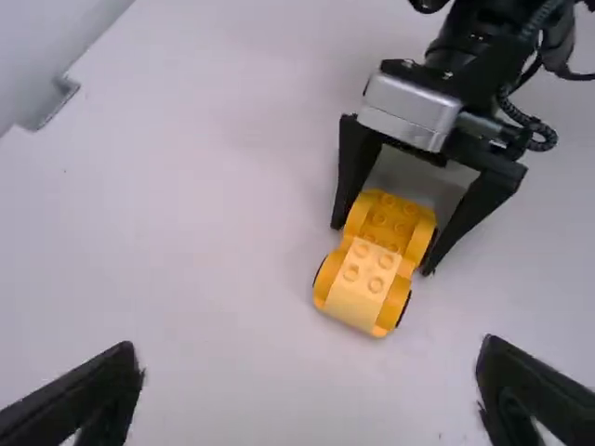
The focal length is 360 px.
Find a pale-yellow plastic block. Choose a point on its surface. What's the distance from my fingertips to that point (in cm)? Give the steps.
Where the fingertips would meet: pixel (307, 358), depth: about 9.5 cm
Pale-yellow plastic block: pixel (363, 283), depth: about 21.4 cm
Ahead = object depth - fingertip depth = 21.4 - 9.5 = 11.9 cm
Right of the fingertips: about 3.3 cm
Down from the fingertips: about -0.1 cm
Straight-line distance = sqrt(ahead^2 + right^2 + down^2) = sqrt(11.9^2 + 3.3^2 + (-0.1)^2) = 12.3 cm
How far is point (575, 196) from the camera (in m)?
0.27
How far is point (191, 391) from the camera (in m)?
0.23
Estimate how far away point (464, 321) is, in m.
0.24
